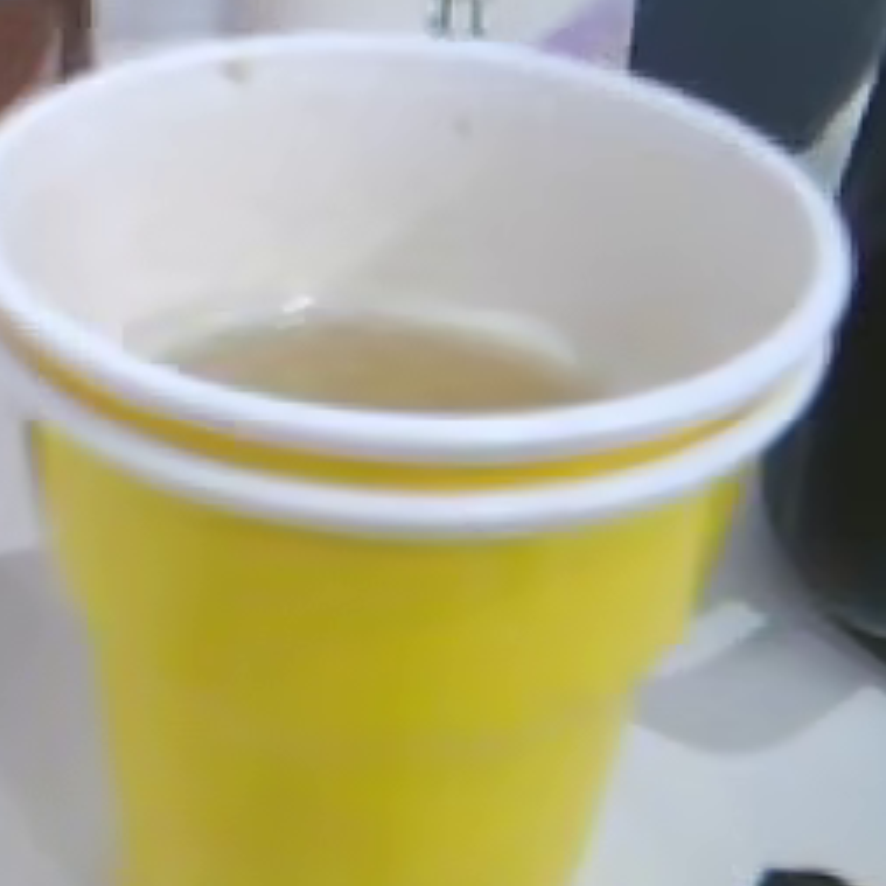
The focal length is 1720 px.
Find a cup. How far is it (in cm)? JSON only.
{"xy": [379, 625], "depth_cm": 12.6}
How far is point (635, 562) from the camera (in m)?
0.129
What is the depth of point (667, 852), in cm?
19.4
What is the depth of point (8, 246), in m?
0.146
